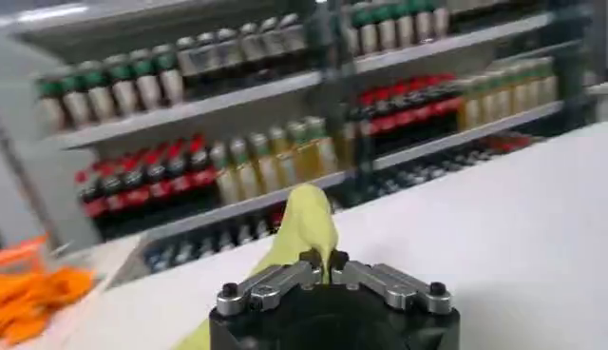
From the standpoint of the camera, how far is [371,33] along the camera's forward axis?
3.691ft

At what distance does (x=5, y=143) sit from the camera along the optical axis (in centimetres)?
83.8

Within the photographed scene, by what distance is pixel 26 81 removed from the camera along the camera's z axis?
42.81 inches

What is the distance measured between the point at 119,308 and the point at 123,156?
810mm

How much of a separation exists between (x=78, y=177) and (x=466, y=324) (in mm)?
1114

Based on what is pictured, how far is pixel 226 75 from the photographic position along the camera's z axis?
1062 mm

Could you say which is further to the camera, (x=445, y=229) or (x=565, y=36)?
(x=565, y=36)

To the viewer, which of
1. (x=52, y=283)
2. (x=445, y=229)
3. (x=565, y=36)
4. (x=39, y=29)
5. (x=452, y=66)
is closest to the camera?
(x=445, y=229)

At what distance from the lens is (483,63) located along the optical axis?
1.572 metres

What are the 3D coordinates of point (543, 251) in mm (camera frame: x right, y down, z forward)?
(283, 86, 369)

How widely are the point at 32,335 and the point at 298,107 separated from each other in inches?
44.11

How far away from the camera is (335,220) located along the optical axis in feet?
1.945

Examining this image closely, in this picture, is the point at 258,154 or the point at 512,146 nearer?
the point at 258,154

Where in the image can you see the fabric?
(306, 223)

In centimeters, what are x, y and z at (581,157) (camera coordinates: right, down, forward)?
(53.2, -4.1, 59.8)

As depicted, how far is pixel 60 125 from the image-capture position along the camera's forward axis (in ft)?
3.127

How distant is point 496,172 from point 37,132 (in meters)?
1.459

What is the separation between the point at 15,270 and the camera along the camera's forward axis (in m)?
0.590
